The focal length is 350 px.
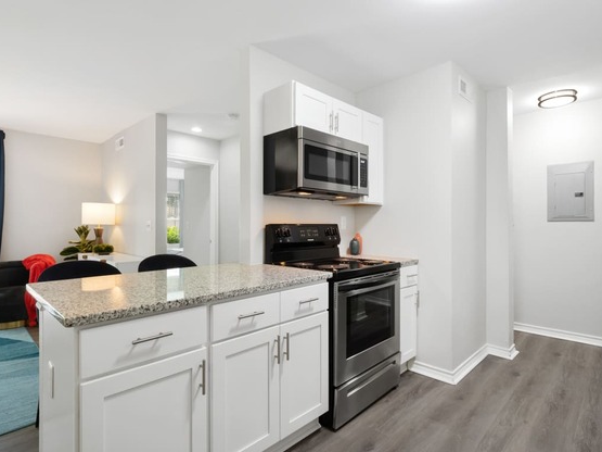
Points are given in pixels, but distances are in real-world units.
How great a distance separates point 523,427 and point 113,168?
5.62 metres

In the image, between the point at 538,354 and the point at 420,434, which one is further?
the point at 538,354

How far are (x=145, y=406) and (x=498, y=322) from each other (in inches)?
122

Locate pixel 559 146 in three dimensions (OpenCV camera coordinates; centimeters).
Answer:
(275, -85, 364)

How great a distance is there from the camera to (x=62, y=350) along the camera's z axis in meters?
1.22

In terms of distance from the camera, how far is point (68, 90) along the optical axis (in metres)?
3.48

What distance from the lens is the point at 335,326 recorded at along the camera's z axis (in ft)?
6.70

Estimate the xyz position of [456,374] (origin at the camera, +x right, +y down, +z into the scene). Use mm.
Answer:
(1206, 1149, 2678)

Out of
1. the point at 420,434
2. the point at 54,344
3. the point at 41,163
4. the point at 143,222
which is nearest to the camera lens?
the point at 54,344

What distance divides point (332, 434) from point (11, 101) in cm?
445

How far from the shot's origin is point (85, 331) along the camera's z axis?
113 centimetres

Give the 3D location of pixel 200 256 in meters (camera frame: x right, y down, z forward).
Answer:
(-1.57, 0.48, 5.52)

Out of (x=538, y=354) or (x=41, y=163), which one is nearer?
(x=538, y=354)

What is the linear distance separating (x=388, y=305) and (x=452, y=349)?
2.26 feet

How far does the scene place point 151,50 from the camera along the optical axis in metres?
2.63

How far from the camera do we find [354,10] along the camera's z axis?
6.77 feet

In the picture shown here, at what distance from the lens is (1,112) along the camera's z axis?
164 inches

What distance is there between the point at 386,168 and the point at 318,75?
997 millimetres

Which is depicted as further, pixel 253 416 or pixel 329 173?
pixel 329 173

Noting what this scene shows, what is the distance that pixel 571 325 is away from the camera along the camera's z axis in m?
3.56

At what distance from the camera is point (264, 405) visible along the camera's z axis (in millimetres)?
1677

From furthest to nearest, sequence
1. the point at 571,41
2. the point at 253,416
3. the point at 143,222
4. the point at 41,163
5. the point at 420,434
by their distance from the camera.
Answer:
1. the point at 41,163
2. the point at 143,222
3. the point at 571,41
4. the point at 420,434
5. the point at 253,416

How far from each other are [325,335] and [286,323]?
12.8 inches
